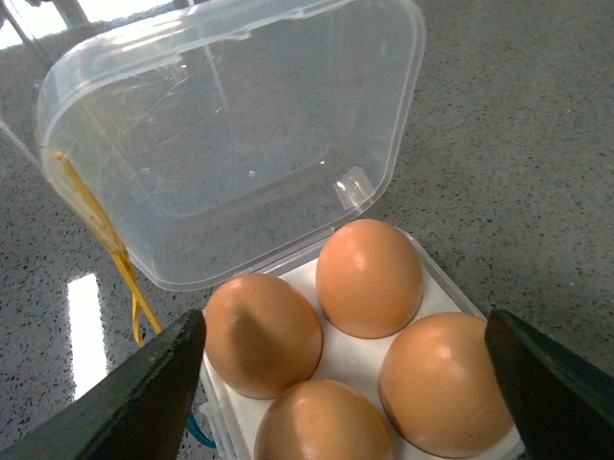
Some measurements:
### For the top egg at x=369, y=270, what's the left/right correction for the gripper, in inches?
Best guess: 0.5in to the right.

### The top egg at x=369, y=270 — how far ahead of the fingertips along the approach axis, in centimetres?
About 3.1cm, forward only.

